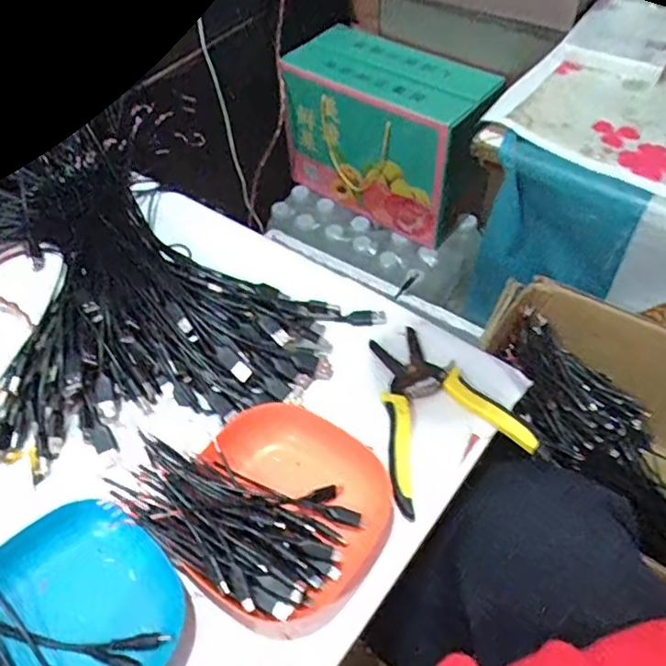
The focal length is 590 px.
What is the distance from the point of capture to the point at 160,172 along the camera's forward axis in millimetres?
731

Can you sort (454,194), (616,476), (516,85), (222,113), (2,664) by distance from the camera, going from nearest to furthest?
(2,664), (616,476), (516,85), (222,113), (454,194)

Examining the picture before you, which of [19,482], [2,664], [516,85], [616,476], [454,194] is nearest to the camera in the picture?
[2,664]

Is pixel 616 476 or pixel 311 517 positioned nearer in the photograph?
pixel 311 517

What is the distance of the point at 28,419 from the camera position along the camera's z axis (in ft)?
1.553

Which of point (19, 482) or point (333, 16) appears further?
point (333, 16)

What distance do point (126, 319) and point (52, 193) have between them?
0.220m

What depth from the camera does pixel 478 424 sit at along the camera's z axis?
1.519ft

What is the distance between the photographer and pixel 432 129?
0.820 metres

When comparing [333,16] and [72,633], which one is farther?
[333,16]

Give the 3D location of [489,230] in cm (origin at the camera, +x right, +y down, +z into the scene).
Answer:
(21.0, -13.8, 79.0)

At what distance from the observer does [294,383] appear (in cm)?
49.3

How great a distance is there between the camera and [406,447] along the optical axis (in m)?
0.453

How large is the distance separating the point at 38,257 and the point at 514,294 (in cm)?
52.2

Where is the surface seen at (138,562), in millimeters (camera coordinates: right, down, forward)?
(-132, 157, 401)

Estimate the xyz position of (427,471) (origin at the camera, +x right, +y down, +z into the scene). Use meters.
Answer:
(0.071, 0.104, 0.438)

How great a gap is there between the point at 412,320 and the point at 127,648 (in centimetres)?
33.5

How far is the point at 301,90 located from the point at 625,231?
1.751 feet

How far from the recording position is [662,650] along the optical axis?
336 mm

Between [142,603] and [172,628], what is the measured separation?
0.096ft

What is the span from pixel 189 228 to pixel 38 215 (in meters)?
0.154

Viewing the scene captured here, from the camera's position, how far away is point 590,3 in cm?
81.4

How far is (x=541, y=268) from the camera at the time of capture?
761 mm
